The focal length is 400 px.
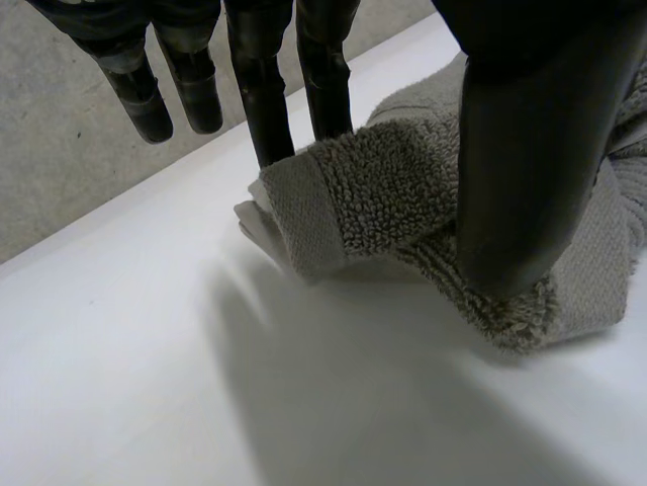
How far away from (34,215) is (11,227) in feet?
0.112

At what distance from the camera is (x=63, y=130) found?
56.0 cm

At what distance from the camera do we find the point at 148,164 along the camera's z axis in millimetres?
623

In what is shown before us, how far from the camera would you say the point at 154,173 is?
627 mm

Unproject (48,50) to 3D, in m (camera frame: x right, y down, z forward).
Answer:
(-0.370, -0.263, 0.527)

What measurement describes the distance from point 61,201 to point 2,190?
0.070 m

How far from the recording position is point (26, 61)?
0.520 m

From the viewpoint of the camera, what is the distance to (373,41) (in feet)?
2.407

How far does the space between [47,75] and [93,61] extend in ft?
0.204

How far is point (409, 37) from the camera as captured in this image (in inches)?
26.99

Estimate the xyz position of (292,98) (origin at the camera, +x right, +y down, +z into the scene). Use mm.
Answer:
(-53, -247, 664)

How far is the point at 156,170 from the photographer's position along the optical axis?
24.74 inches

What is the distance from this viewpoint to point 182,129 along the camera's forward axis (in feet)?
2.067

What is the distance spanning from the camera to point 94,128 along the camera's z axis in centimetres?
57.6

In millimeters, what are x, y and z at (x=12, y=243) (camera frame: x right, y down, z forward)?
(-456, -4, 574)
